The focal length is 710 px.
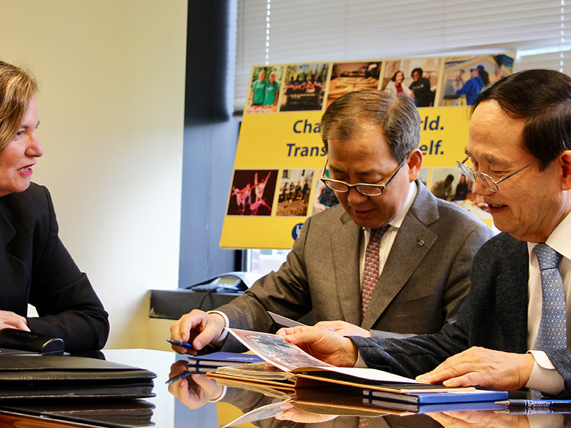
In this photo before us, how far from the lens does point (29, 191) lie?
206 centimetres

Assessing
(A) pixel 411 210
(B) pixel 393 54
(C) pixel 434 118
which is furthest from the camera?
(B) pixel 393 54

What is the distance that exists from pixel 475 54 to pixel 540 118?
171cm

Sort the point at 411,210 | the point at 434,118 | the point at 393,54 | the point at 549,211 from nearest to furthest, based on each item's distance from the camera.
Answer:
the point at 549,211
the point at 411,210
the point at 434,118
the point at 393,54

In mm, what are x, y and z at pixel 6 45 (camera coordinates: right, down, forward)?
(-1198, -724, 3007)

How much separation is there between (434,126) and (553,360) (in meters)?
1.99

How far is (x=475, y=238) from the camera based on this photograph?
2.13 m

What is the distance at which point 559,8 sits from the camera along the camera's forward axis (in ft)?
11.0

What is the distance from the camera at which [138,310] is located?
375 centimetres

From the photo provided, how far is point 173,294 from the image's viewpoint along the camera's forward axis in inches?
145

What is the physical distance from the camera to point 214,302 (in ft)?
11.6

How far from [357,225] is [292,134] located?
1.26 metres

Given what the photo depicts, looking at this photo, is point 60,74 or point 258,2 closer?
point 60,74

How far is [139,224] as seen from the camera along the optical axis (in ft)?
12.2

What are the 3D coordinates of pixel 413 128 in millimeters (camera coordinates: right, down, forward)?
(401, -268, 2250)

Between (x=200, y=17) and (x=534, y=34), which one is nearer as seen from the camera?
(x=534, y=34)

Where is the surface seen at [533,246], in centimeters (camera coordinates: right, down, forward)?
(56, 7, 164)

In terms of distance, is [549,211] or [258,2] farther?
[258,2]

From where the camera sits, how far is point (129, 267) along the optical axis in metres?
3.65

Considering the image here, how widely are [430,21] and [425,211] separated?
171 cm

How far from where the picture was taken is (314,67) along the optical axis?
3.49 meters

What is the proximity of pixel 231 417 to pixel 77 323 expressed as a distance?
1034 mm

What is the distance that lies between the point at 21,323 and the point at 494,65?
2257 mm
